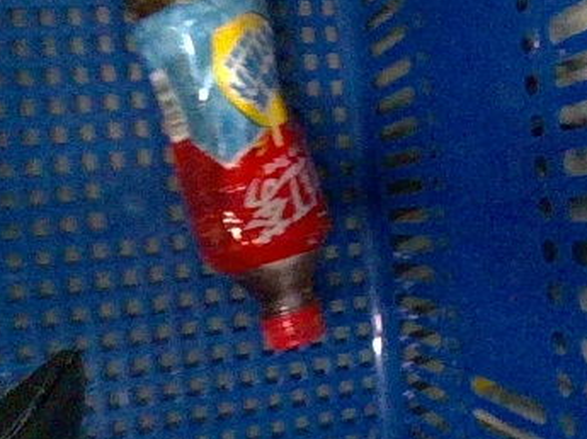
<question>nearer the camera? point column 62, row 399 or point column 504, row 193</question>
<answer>point column 62, row 399</answer>
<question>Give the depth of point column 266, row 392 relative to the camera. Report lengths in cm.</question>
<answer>35.7 centimeters</answer>
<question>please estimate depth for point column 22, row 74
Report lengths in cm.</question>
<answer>33.2 centimeters</answer>
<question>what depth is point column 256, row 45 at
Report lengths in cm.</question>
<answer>31.4 centimeters</answer>
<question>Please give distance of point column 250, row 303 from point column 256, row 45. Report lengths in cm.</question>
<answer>13.1 centimeters</answer>
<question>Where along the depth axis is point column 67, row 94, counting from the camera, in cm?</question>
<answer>33.7 centimeters</answer>
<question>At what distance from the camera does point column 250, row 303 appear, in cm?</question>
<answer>35.5 centimeters</answer>
